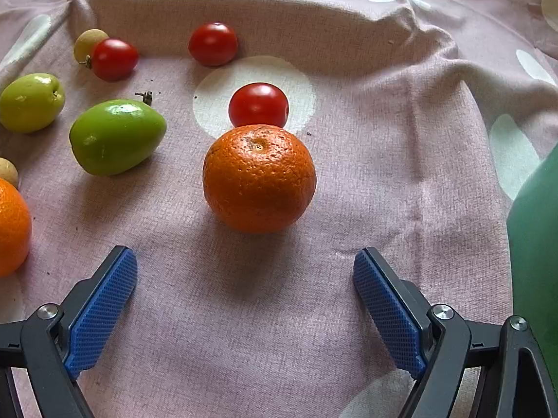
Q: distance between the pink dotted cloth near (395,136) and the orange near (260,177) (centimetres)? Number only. 8.4
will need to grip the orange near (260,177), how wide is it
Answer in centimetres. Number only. 4.1
